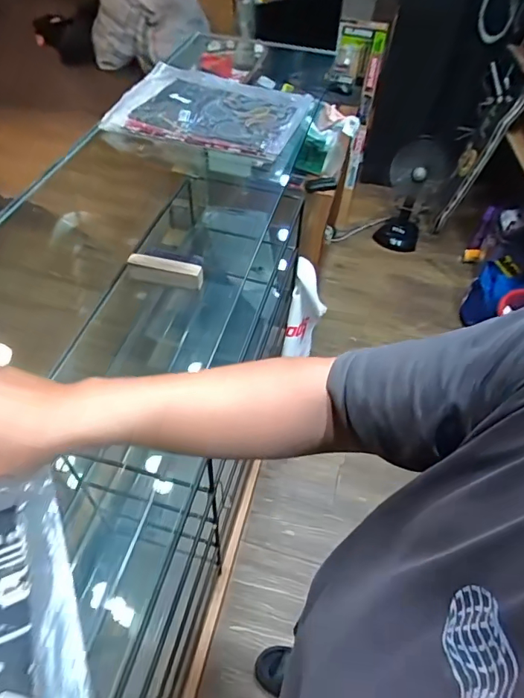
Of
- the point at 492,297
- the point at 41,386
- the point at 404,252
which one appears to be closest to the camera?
the point at 41,386

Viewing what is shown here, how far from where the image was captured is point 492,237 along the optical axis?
8.032 ft

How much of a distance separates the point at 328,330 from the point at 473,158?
1268 millimetres

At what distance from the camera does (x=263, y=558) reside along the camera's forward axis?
1.603m

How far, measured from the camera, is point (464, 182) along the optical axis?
260.4 cm

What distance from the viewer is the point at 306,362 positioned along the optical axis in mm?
473

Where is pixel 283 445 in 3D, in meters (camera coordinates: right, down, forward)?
(0.022, 0.096, 0.467)

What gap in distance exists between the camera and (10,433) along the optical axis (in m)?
0.369

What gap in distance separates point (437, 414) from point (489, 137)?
2545 mm

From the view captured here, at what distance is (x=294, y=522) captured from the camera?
5.488 feet

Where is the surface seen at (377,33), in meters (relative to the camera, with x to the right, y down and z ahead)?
(0.531, -1.447, 2.148)

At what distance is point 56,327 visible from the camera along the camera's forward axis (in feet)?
8.191

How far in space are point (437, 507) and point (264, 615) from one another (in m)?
1.371

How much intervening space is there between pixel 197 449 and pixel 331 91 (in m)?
2.084

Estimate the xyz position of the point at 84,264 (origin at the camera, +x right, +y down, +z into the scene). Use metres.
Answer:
(-0.898, -0.427, 2.366)

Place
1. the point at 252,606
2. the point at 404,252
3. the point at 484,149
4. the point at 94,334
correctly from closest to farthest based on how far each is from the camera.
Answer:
the point at 252,606, the point at 94,334, the point at 484,149, the point at 404,252

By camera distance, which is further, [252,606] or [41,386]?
[252,606]

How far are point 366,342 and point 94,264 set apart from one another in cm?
143.4

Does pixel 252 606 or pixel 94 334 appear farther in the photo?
pixel 94 334

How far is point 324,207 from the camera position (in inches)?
67.75

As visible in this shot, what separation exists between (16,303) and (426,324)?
2.032m

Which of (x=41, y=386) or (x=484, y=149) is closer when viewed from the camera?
(x=41, y=386)

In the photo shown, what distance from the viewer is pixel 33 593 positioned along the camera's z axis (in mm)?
382
